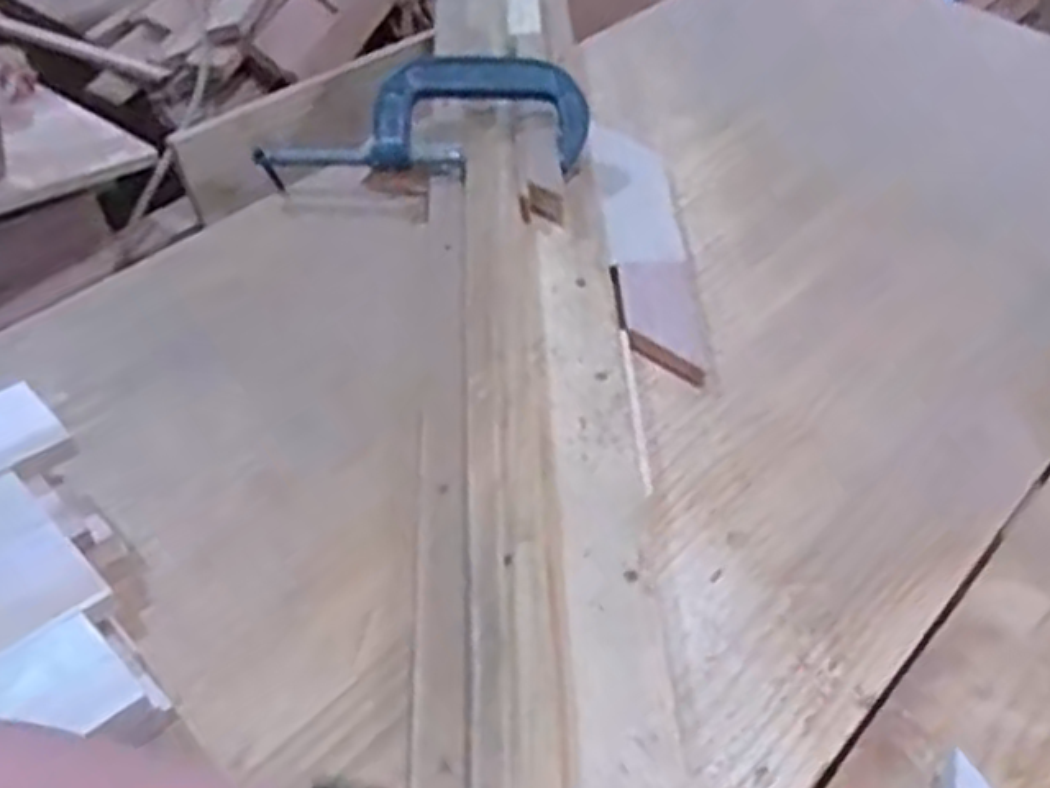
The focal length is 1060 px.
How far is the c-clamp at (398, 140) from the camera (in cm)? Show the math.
Opposite edges: (253, 151), (589, 132)
True span ≈ 27.4 cm
Span in the image = √((589 - 253)² + (151 - 132)²) = 337 px
Depth = focal length × true span / span in the image = 1060 × 27.4 / 337 = 86.2 cm
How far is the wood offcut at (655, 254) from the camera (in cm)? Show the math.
Opposite edges: (625, 134), (676, 375)
True span ≈ 19.2 cm
Span in the image = √((676 - 625)² + (375 - 134)²) = 246 px
Depth = focal length × true span / span in the image = 1060 × 19.2 / 246 = 82.7 cm
